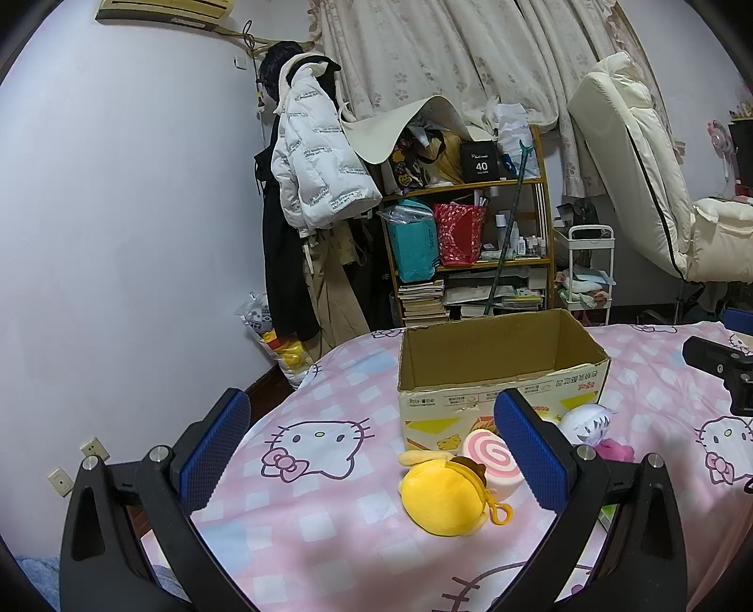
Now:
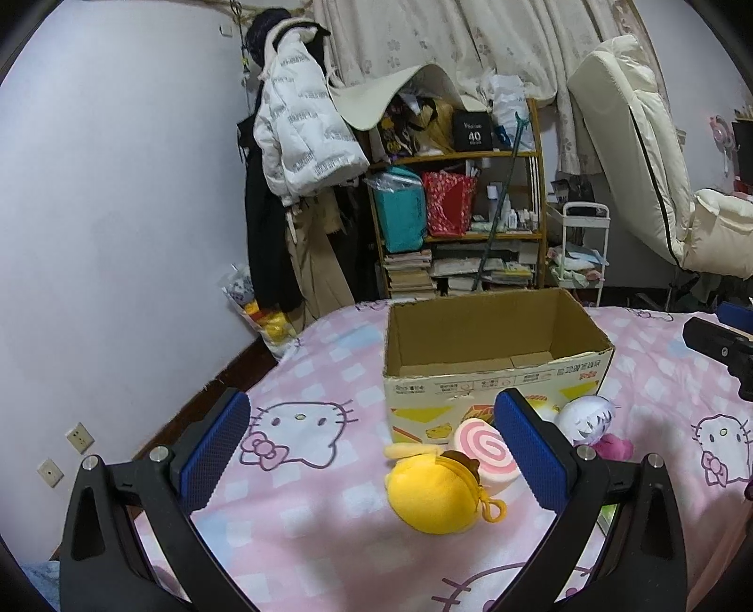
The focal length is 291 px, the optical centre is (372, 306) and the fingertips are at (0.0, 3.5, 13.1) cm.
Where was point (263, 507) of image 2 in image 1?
[282, 514]
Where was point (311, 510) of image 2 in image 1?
[329, 516]
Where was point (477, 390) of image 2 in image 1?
[483, 402]
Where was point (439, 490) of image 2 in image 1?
[448, 492]
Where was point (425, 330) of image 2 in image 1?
[436, 353]
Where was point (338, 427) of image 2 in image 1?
[355, 442]
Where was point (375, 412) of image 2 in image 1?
[390, 429]
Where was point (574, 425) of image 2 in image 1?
[573, 430]
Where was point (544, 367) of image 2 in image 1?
[543, 379]
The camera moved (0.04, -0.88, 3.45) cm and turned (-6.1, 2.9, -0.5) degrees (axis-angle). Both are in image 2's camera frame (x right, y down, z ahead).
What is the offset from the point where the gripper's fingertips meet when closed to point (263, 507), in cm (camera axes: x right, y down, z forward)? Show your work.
Match in image 1: (282, 514)
Lens distortion: large, but it has little effect on this depth
Corrected for the turn = (282, 514) rotated by (6.1, -2.9, 0.5) degrees = (271, 472)
Disparity in y = 472 - 507 = -35 px
Pixels from centre = 472 - 306 = 166 px
Depth = (focal length · move down - pixels from centre · move ahead) / disparity = (291 · (-0.88) - 166 · 3.45) / (-35) = (-256.08 - 572.7) / (-35) = -828.78 / (-35) = 23.7 cm
Right of the camera ≈ -11.6 cm
Down from the camera ≈ 21.3 cm
Offset = (right, down, depth) - fingertips = (-11.6, 21.3, 23.7) - (0.0, 3.5, 13.1) = (-11.6, 17.8, 10.6) cm
Would closing now pinch that exact spot? no
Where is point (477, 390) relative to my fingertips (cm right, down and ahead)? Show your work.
Match in image 1: (483, 402)
Lens distortion: too large to triangulate
Depth ≈ 24.7 cm
Right of the camera ≈ 9.7 cm
Down from the camera ≈ 7.7 cm
Offset = (right, down, depth) - fingertips = (9.7, 7.7, 24.7) - (0.0, 3.5, 13.1) = (9.7, 4.2, 11.6) cm
Would closing now pinch that exact spot? no
